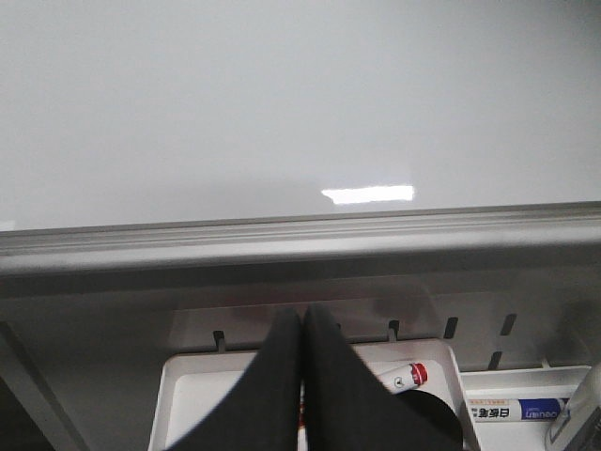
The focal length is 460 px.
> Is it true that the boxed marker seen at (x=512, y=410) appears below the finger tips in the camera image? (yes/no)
Yes.
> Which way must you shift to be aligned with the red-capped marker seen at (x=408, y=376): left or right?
Right, as far as I can tell.
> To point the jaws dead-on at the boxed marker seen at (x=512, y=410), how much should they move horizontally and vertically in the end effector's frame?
Aligning the claw with the boxed marker seen at (x=512, y=410) in the gripper frame takes 15.1 cm right and 17.7 cm down.
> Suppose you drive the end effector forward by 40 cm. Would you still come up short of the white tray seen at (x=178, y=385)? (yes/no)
no
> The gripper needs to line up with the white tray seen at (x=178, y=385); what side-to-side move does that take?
Roughly 8.4 cm left.
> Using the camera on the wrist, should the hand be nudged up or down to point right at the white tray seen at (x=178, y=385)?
Down, toward the white tray seen at (x=178, y=385).
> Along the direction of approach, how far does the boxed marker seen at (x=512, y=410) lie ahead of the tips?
Estimated 16.3 cm.
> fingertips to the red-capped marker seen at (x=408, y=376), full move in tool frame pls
Move 7.2 cm right, 14.2 cm down and 15.6 cm forward.
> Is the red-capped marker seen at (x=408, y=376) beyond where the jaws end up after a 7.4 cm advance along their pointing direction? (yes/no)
yes
